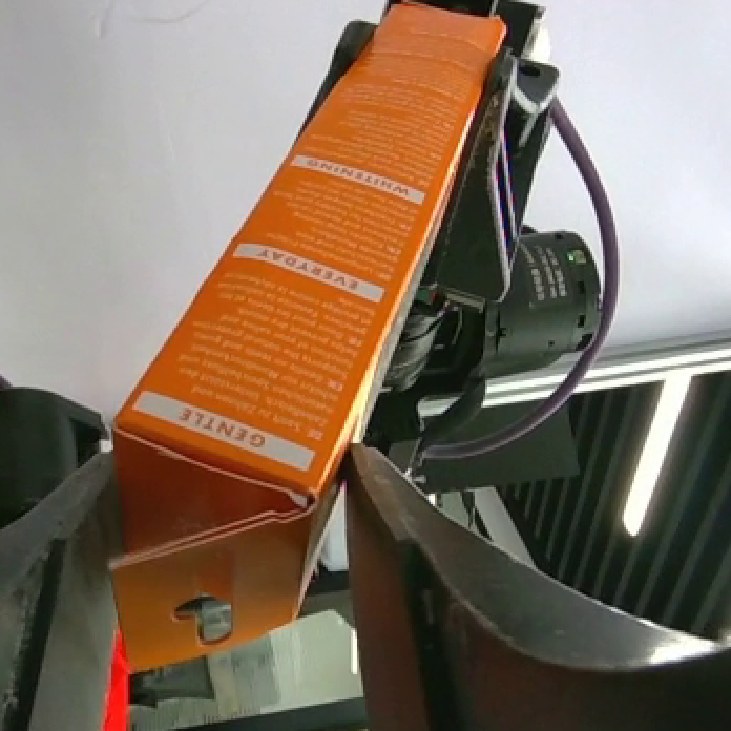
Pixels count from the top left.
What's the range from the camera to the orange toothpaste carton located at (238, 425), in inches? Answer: 4.7 inches.
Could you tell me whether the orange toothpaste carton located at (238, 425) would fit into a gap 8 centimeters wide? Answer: Yes.
